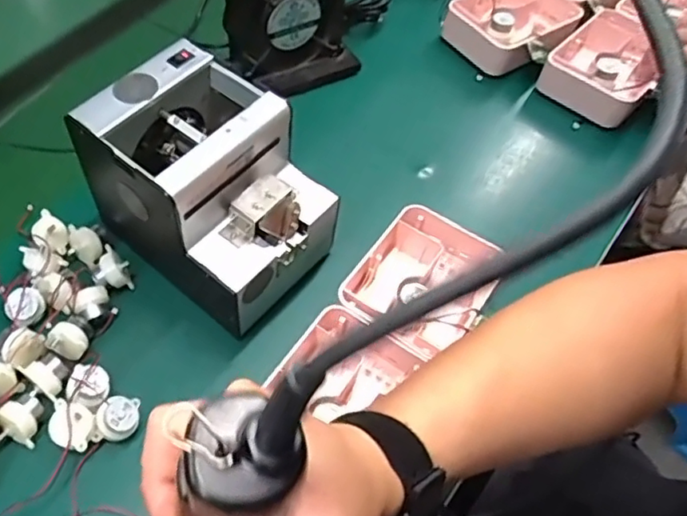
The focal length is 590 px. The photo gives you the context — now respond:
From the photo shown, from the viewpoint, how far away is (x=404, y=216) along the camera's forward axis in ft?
1.744

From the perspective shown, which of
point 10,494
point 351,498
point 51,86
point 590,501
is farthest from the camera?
point 51,86

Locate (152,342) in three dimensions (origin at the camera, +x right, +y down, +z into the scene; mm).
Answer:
(-164, 72, 482)

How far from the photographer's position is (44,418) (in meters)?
0.421

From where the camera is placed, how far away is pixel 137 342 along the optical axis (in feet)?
1.575

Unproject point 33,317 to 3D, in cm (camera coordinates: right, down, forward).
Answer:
(-26.2, 5.0, 46.1)

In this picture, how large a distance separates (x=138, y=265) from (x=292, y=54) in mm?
292

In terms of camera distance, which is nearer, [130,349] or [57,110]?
[130,349]

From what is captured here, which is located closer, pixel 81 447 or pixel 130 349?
pixel 81 447

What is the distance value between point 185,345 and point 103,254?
0.108 meters

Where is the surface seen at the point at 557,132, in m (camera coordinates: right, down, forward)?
(0.221, -0.134, 0.676)

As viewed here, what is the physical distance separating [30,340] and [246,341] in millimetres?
177

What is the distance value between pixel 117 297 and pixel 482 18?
1.677ft

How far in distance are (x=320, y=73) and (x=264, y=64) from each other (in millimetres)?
71

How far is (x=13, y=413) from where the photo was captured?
0.407 meters

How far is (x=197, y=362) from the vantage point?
479mm

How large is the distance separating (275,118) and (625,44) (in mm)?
435

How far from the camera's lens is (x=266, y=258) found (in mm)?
447

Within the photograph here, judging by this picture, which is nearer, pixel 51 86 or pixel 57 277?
pixel 57 277

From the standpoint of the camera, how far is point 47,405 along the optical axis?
42.8 centimetres

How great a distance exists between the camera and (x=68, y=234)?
50.3cm

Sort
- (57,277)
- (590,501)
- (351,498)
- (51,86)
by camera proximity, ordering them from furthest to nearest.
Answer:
(51,86) > (590,501) > (57,277) > (351,498)

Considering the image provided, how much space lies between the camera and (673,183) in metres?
0.906
